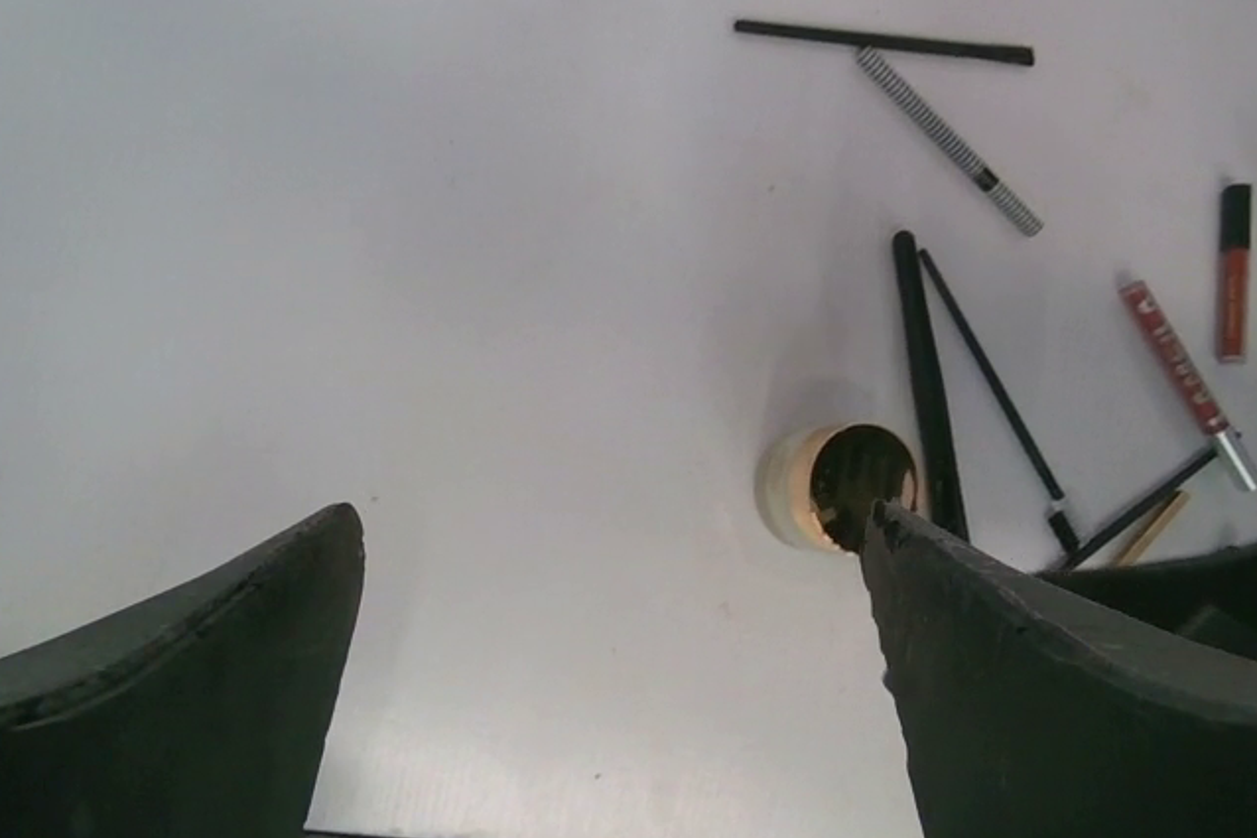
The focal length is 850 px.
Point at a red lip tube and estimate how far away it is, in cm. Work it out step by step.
Pixel: (1135, 294)
Edge pixels: (1124, 276), (1255, 490)
Apparent size = √((1255 − 1124)² + (490 − 276)²) = 251 px
True size ≈ 13.7 cm
Distance from the camera = focal length × true size / apparent size = 850 × 13.7 / 251 = 46.4 cm
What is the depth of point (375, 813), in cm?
32.0
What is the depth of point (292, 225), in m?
0.323
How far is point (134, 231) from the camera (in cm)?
30.5
